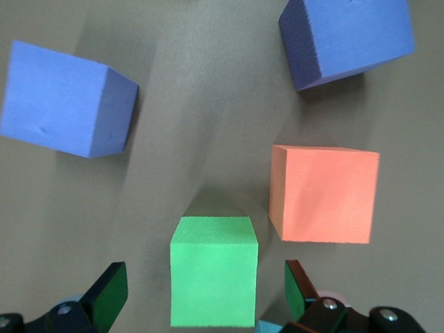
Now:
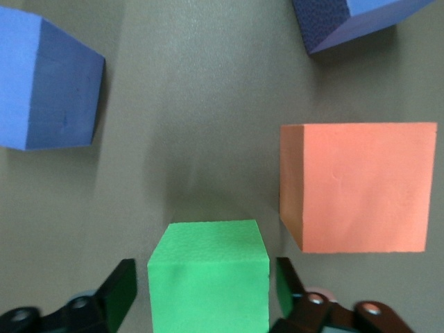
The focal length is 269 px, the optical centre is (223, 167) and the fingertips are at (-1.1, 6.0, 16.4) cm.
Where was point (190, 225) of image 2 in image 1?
[198, 218]
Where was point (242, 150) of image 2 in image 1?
[241, 162]
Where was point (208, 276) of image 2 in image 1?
[213, 254]
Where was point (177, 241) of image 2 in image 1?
[189, 229]
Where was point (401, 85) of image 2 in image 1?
[366, 118]
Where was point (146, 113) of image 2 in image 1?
[168, 129]
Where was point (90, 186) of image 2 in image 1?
[120, 184]
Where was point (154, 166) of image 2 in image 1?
[172, 171]
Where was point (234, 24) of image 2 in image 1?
[240, 65]
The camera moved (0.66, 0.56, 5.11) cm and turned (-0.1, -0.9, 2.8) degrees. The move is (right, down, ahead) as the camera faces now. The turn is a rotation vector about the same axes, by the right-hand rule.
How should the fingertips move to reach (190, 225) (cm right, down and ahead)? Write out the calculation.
Same point in image 1: (198, 218)
Lens distortion: small
Without the rotation = (198, 218) rotated by (0.1, 0.9, -2.8) degrees = (205, 219)
Disparity in x = 205 - 190 = 15 px
Pixels from centre = 205 - 223 = -18 px
Depth = (focal length * move right - pixels from centre * move ahead) / disparity = (269 * 0.66 - (-18) * 5.11) / 15 = (177.54 - (-91.98)) / 15 = 269.52 / 15 = 18.0 cm
Right of the camera = (x - centre x) * depth / focal length = (190 - 223) * 18.0 / 269 = -2.2 cm
Down from the camera = (y - centre y) * depth / focal length = (225 - 167) * 18.0 / 269 = 3.9 cm
From the fingertips = (right, down, depth) - fingertips = (-2.2, 3.9, 18.0) - (-1.1, 6.0, 16.4) = (-1.1, -2.1, 1.6) cm
Between the fingers? no
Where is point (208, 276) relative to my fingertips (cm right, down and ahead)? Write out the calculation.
Same point in image 1: (213, 254)
Lens distortion: small
Without the rotation = (213, 254) rotated by (0.1, 0.9, -2.8) degrees = (221, 254)
Disparity in y = 254 - 276 = -22 px
Pixels from centre = 254 - 167 = 87 px
Depth = (focal length * move down - pixels from centre * move ahead) / disparity = (269 * 0.56 - 87 * 5.11) / (-22) = (150.64 - 444.57) / (-22) = -293.93 / (-22) = 13.4 cm
Right of the camera = (x - centre x) * depth / focal length = (208 - 223) * 13.4 / 269 = -0.7 cm
Down from the camera = (y - centre y) * depth / focal length = (276 - 167) * 13.4 / 269 = 5.4 cm
From the fingertips = (right, down, depth) - fingertips = (-0.7, 5.4, 13.4) - (-1.1, 6.0, 16.4) = (0.4, -0.6, -3.0) cm
Between the fingers? maybe
